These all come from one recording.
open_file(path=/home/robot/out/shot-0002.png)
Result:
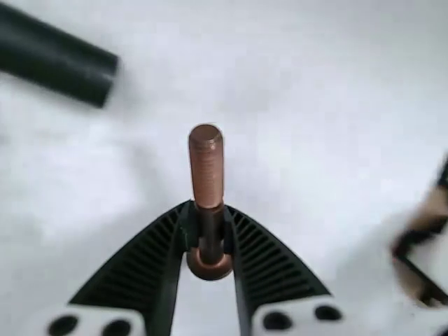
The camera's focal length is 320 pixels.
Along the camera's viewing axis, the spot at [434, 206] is 20.3 cm out.
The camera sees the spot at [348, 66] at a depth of 14.2 cm.
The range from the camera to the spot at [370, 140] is 16.4 cm.
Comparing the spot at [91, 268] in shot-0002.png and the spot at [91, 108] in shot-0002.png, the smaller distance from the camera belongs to the spot at [91, 108] in shot-0002.png.
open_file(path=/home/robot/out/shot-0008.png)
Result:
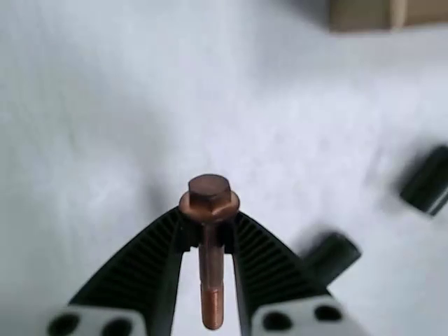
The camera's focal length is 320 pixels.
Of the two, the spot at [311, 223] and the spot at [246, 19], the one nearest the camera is the spot at [246, 19].
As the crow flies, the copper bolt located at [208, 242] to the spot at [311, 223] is 7.3 cm.
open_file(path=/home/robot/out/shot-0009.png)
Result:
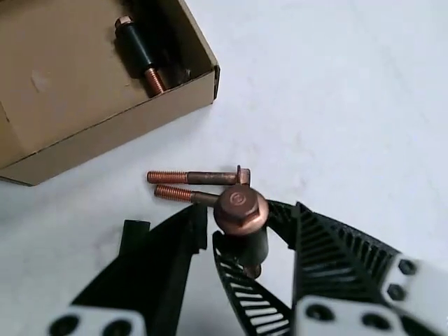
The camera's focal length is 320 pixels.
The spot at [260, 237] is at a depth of 12.6 cm.
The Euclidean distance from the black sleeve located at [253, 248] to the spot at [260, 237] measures 0.8 cm.
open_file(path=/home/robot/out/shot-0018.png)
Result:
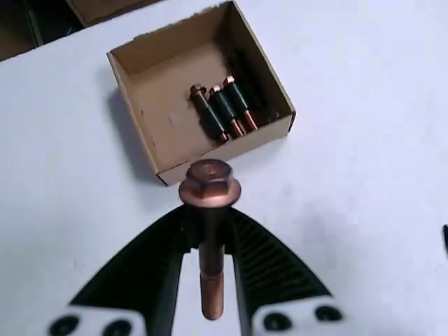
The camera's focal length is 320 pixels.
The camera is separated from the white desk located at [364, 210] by 33.1 cm.
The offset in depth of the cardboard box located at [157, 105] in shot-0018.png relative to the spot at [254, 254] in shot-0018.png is 27.3 cm.
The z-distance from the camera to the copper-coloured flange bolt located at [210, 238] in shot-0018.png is 12.9 cm.
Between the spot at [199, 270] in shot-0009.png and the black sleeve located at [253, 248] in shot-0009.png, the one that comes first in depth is the black sleeve located at [253, 248] in shot-0009.png.
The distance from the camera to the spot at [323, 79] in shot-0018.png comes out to 37.7 cm.
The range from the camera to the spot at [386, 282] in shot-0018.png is 31.0 cm.
